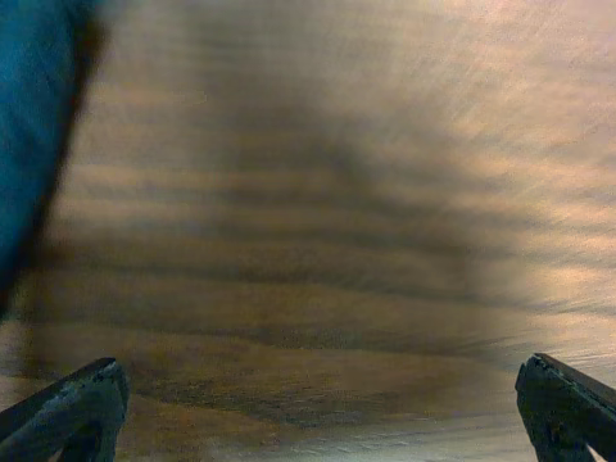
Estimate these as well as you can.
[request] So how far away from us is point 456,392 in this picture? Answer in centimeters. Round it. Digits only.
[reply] 11
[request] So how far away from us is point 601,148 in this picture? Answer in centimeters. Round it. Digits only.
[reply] 13
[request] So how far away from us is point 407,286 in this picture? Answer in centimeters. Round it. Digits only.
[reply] 12
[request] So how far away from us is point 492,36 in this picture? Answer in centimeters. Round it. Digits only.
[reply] 13
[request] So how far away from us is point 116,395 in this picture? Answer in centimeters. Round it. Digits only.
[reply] 9
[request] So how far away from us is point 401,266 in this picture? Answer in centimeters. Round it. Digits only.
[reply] 12
